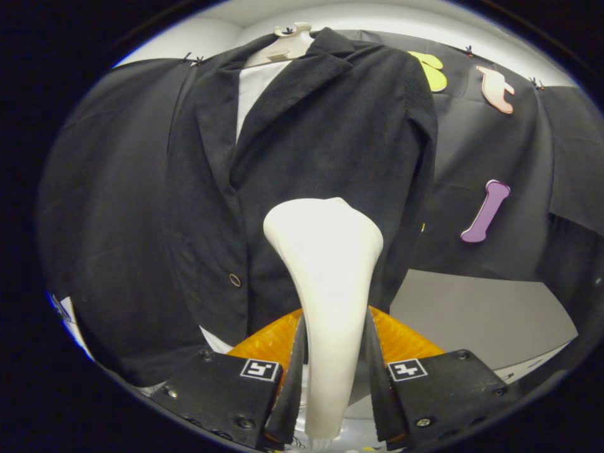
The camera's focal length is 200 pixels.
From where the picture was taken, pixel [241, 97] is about 9 inches away.
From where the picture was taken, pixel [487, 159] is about 17 inches away.
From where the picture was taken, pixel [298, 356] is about 3 inches away.
